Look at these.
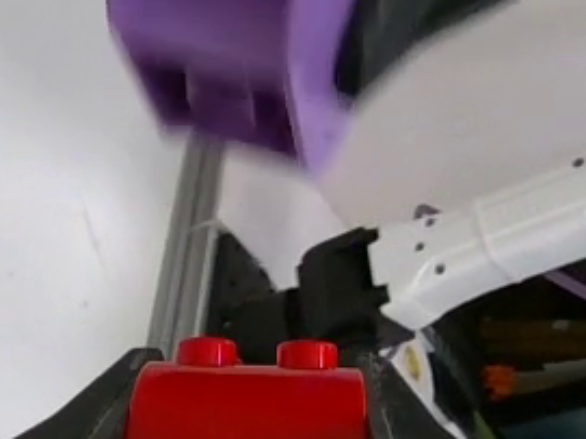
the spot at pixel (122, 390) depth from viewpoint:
12 centimeters.
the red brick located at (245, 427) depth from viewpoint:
11 centimeters.
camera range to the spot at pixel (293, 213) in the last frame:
86 centimeters.
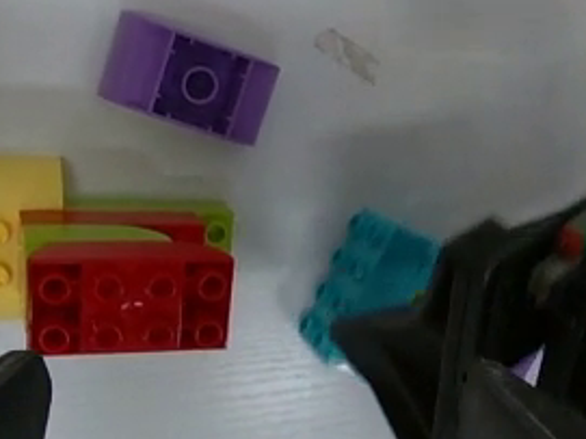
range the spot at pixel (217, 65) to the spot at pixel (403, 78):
9 centimeters.
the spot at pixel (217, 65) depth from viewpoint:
31 centimeters.
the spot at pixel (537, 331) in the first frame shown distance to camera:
420 centimeters.
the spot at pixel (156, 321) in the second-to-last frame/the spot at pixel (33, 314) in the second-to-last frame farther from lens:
The spot at pixel (156, 321) in the second-to-last frame.
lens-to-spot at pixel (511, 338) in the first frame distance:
426 centimeters.
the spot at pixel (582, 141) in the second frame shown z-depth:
40 centimeters.
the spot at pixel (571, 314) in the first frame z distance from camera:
419 centimeters.
